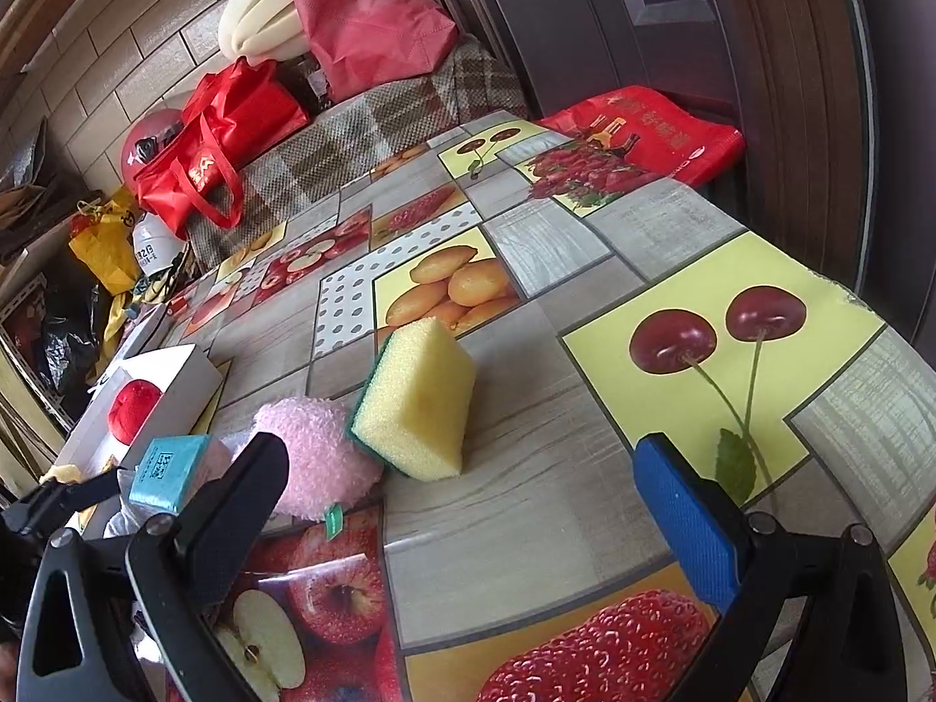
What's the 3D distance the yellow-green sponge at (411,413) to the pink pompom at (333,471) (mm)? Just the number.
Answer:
43
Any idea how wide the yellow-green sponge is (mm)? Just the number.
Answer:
44
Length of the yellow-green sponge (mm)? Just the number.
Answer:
62
